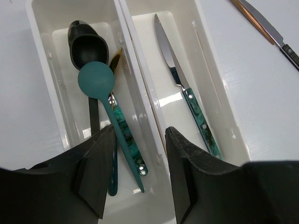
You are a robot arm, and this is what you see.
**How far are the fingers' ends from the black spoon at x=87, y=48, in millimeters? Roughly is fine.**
141

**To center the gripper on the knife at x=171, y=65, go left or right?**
right

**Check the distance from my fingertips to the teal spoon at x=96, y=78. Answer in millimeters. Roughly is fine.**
101

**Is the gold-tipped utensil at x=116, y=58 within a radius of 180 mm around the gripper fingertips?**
yep

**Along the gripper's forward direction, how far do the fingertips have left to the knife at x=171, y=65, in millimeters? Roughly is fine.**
139

